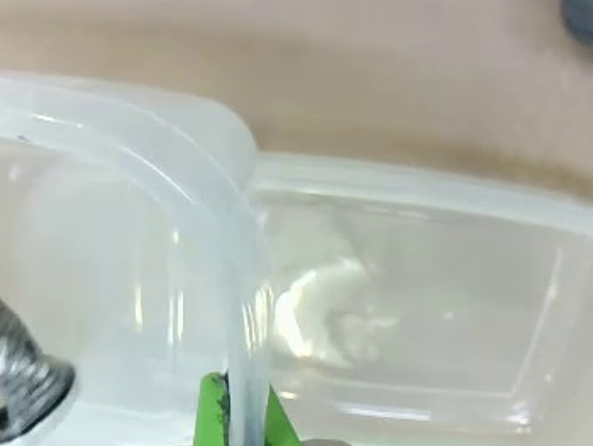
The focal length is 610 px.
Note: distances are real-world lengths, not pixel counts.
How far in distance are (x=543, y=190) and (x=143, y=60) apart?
231 mm

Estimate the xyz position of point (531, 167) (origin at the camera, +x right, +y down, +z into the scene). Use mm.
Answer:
(132, -32, 328)

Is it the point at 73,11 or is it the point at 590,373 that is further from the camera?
the point at 590,373

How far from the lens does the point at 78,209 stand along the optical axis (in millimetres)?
335

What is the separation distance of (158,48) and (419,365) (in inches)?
9.64

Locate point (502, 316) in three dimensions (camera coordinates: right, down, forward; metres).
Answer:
(0.128, 0.055, 0.363)

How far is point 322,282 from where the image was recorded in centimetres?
35.9

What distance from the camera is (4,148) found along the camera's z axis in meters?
0.324

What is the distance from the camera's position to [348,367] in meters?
0.380

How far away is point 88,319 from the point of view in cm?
36.0

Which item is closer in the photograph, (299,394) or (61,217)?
(61,217)

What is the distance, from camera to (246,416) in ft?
0.430

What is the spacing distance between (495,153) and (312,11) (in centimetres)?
12.4

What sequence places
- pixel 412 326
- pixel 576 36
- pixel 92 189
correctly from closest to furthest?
pixel 576 36 < pixel 92 189 < pixel 412 326

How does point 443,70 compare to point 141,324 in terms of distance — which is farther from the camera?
point 141,324

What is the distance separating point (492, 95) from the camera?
12.40 inches

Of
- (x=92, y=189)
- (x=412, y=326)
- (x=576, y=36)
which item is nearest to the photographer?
(x=576, y=36)

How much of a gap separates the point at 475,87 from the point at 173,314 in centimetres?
21.3

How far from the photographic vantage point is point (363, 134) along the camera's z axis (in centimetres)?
32.5

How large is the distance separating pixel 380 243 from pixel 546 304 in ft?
0.376

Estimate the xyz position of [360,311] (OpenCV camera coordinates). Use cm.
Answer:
(3.8, 5.2, 36.5)

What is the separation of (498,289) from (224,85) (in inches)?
7.79

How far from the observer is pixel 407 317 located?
1.199 feet
